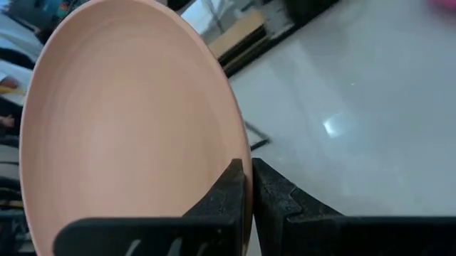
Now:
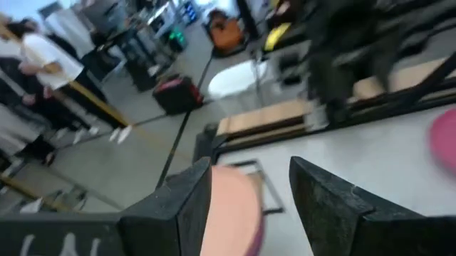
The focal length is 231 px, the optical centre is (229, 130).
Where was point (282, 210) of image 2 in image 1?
[267, 142]
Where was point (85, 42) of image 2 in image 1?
[35, 45]
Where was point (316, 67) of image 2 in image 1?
out of view
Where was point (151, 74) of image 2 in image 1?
hidden
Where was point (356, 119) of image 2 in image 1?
[325, 2]
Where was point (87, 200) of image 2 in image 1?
hidden
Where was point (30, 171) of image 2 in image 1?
hidden
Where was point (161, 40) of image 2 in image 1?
hidden
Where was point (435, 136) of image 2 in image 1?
out of view
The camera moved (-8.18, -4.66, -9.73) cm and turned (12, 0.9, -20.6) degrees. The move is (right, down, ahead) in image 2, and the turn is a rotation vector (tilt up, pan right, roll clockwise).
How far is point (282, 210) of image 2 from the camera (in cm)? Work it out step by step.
Match in image 1: (267, 142)
Lens distortion: small
With the camera's turn undone = (267, 142) rotated by (-12, -0.9, 20.6) degrees = (249, 203)
Shift in x = 249 - 282 = -33 px
Pixels from centre = 249 - 229 = 20 px
Depth = (focal length × move right - pixels from centre × move ahead) / shift = (231 × (-8.18) - 20 × (-9.73)) / (-33) = (-1889.58 - (-194.6)) / (-33) = -1694.98 / (-33) = 51.4 cm
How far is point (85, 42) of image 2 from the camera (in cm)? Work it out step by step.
Match in image 1: (35, 45)
Lens distortion: small
With the camera's turn undone = (35, 45) rotated by (-12, -0.9, 20.6) degrees = (76, 37)
Shift in x = 76 - 85 = -9 px, too small to triangulate
Depth ≈ 413.0 cm
